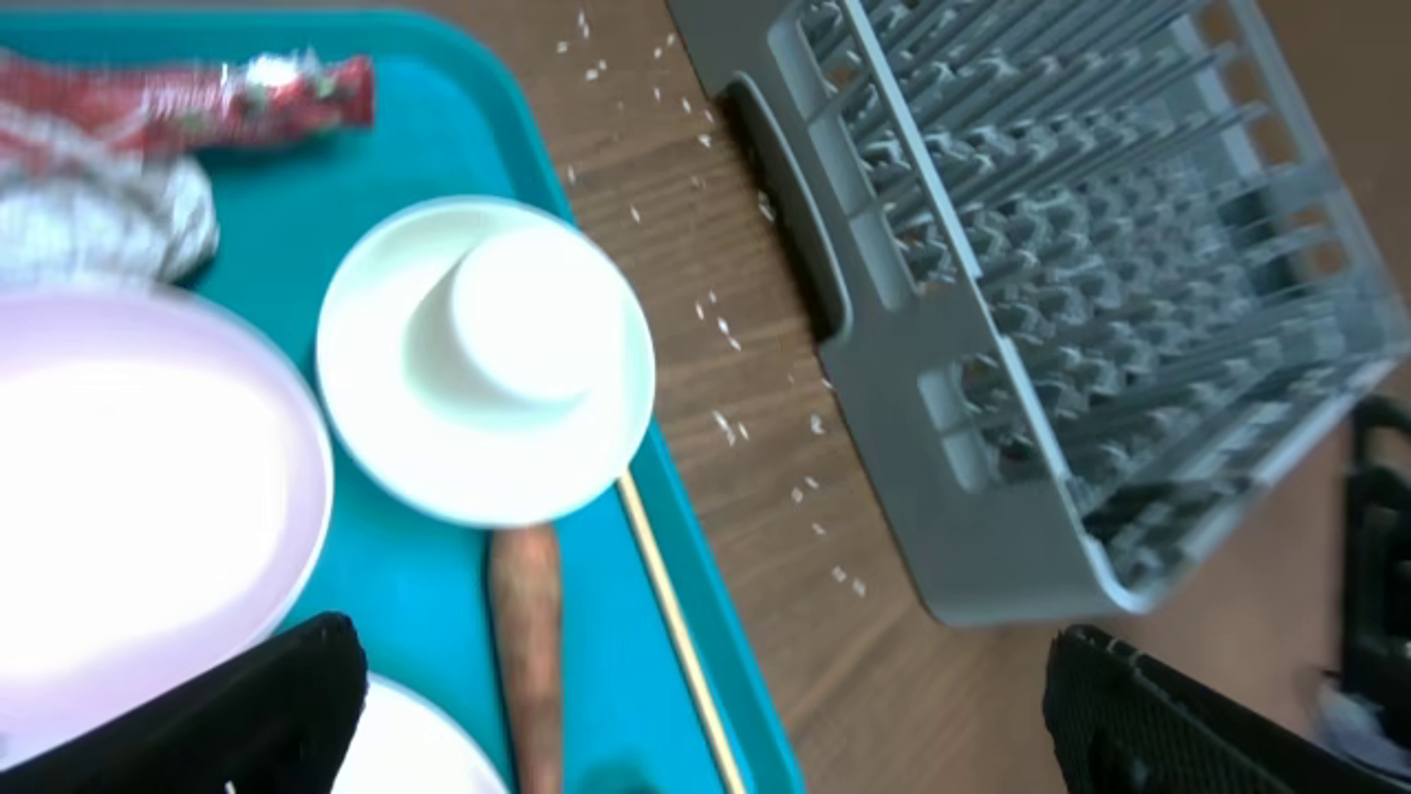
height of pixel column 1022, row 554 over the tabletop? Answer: Its height is 0.066 m.
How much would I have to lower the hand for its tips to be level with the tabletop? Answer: I'd estimate 0.207 m.
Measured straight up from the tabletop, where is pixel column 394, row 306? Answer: Its height is 0.046 m.
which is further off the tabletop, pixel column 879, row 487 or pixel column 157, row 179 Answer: Pixel column 157, row 179 is higher.
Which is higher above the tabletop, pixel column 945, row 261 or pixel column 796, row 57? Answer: It's pixel column 945, row 261.
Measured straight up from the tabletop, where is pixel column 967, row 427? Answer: Its height is 0.066 m.
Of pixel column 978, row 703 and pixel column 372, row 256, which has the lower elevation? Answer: It's pixel column 978, row 703.
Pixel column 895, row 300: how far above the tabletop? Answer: Its height is 0.057 m.
